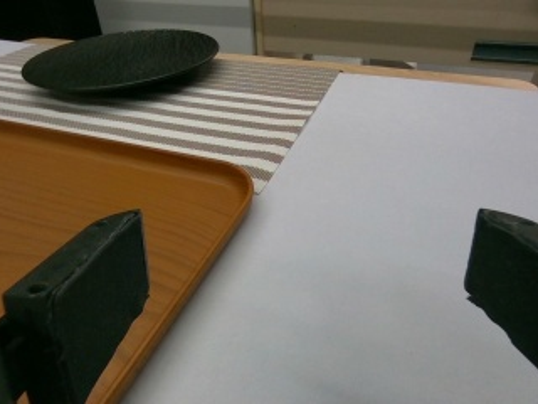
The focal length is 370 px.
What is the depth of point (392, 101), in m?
0.337
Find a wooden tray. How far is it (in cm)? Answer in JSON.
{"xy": [19, 180], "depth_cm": 24.8}
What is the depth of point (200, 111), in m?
0.331
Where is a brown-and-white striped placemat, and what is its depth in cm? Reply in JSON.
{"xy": [232, 116], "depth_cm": 32.0}
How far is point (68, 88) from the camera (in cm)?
33.5
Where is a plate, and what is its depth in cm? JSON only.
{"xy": [120, 61], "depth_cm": 42.8}
